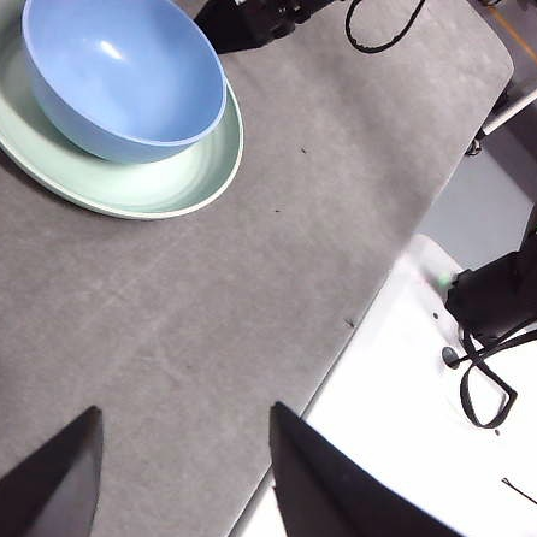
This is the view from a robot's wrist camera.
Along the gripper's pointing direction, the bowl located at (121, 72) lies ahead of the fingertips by 34 cm.
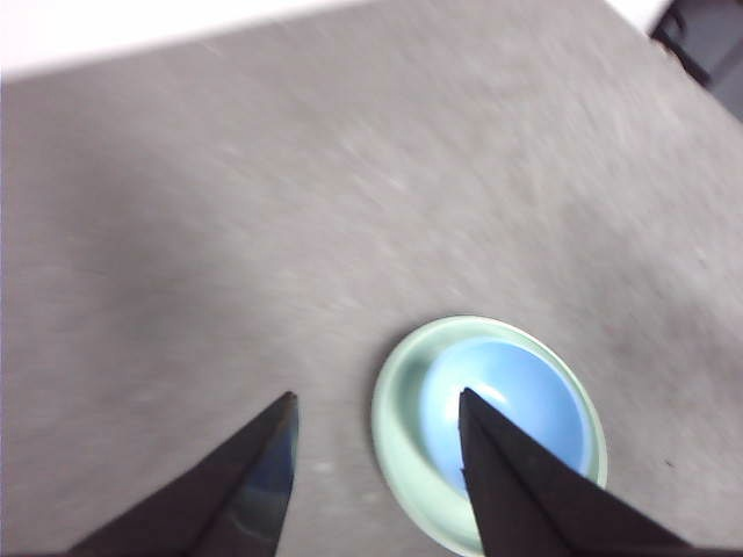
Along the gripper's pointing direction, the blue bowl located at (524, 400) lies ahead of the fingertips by 29 cm.
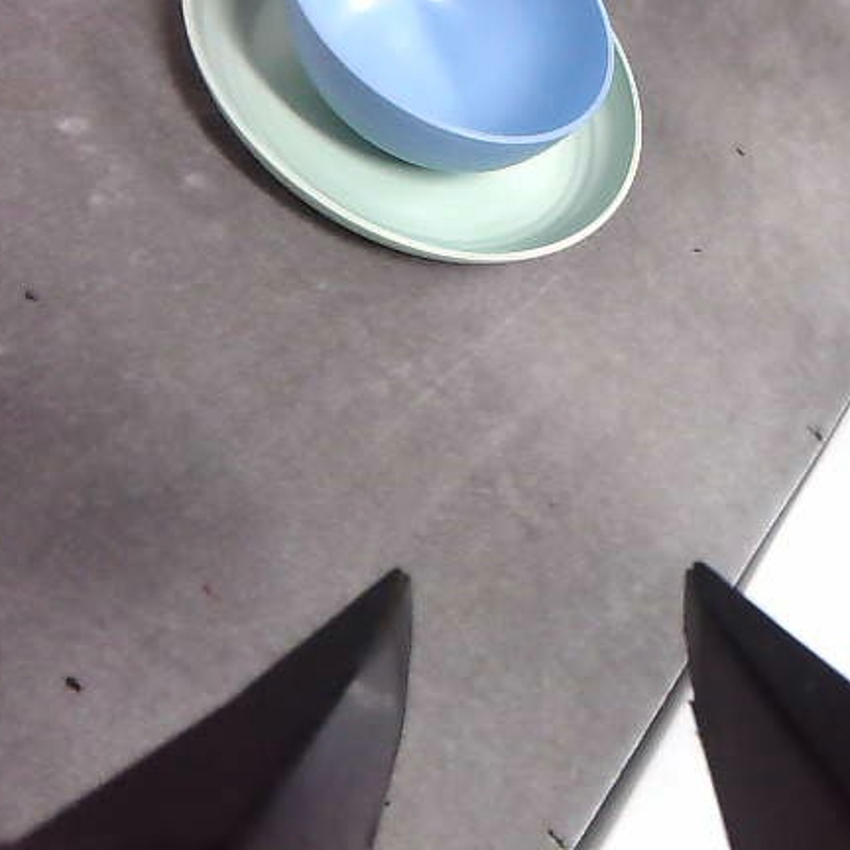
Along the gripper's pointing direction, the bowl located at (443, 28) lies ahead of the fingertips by 34 cm.
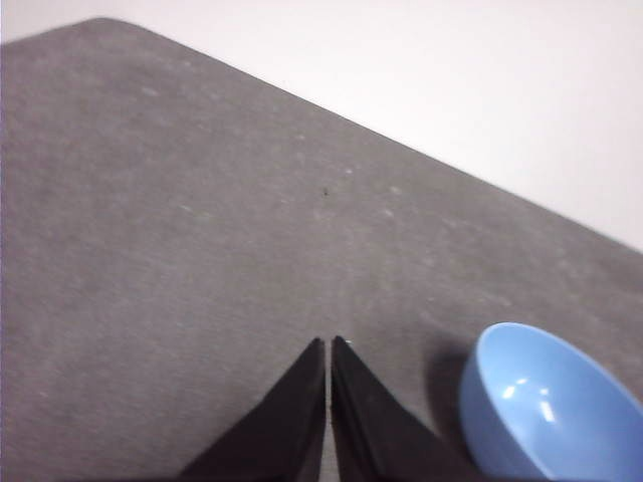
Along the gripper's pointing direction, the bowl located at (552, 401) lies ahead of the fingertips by 16 cm.
